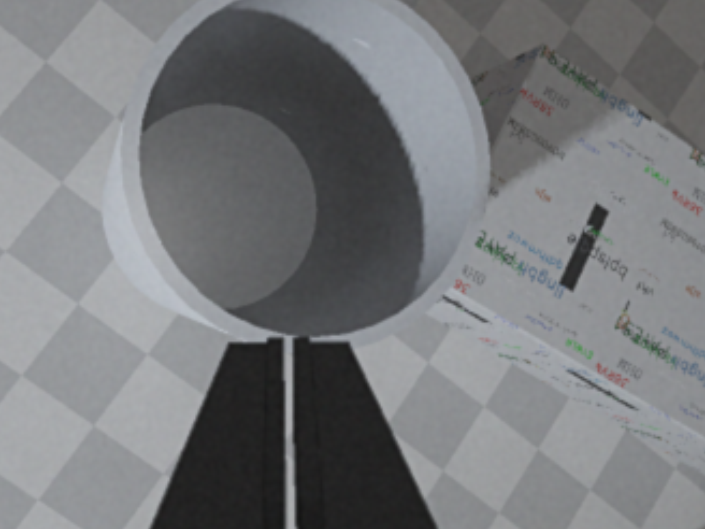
[INFO] distance camera to the spot at pixel <392, 235>: 18.5 centimetres.
[INFO] estimated depth of the mug at pixel <301, 158>: 24.9 centimetres.
[INFO] camera depth of the spot at pixel <551, 407>: 28.3 centimetres.
[INFO] the box at pixel <671, 291> z-depth: 23.6 centimetres.
[INFO] range the box at pixel <671, 291> to the mug at pixel <301, 158>: 11.7 centimetres.
[INFO] camera depth of the spot at pixel <3, 149>: 22.3 centimetres.
[INFO] the spot at pixel <418, 48> camera range: 15.2 centimetres.
[INFO] the spot at pixel <140, 201> z distance from camera: 13.1 centimetres.
